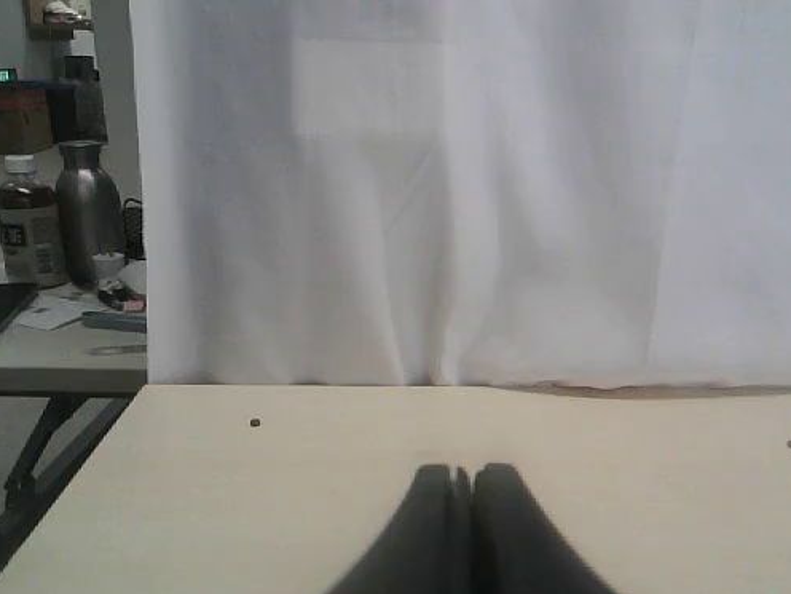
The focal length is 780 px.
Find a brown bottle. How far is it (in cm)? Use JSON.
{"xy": [24, 203], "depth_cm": 95.4}
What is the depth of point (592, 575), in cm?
8.4
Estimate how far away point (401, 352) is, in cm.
70.5
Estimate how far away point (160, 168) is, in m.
0.629
